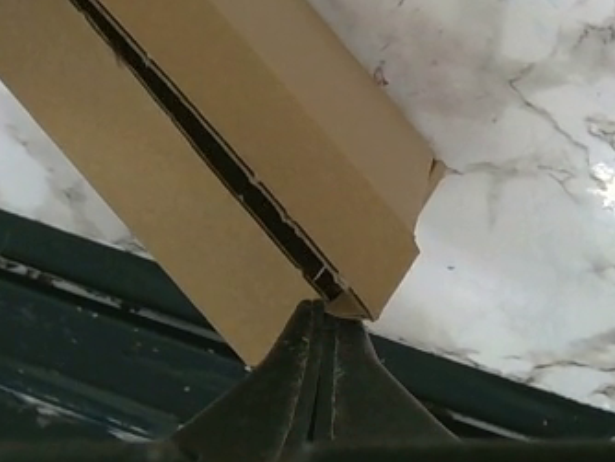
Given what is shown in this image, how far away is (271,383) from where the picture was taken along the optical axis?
10.0 centimetres

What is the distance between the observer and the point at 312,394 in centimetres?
9.6

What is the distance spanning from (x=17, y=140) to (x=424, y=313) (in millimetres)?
198

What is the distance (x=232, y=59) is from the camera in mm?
158

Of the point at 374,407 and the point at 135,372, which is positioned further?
the point at 135,372

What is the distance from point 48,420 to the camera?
0.387 meters

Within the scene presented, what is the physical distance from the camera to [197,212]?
0.160m

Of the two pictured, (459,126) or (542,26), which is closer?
(542,26)

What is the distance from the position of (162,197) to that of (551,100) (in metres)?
0.163

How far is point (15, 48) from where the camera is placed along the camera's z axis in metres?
0.163

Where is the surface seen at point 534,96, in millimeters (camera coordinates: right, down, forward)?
(84, -50, 263)

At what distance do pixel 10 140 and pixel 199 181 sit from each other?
212mm

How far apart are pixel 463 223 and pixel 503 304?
39mm

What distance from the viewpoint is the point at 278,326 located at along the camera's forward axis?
160 mm

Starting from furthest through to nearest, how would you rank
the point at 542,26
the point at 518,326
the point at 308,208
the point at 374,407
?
the point at 518,326, the point at 542,26, the point at 308,208, the point at 374,407

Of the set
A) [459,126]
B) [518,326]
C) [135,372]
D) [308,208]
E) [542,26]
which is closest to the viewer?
[308,208]

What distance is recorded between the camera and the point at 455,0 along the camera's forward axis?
0.849 ft

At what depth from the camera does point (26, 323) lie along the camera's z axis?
1.222 feet

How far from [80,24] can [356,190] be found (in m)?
0.069

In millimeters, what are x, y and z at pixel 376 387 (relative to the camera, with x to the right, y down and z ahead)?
(9, 21, 96)

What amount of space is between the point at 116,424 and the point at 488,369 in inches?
7.53

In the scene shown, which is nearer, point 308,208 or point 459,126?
point 308,208

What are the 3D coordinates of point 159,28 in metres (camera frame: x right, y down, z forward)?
(-0.031, -0.043, 0.156)
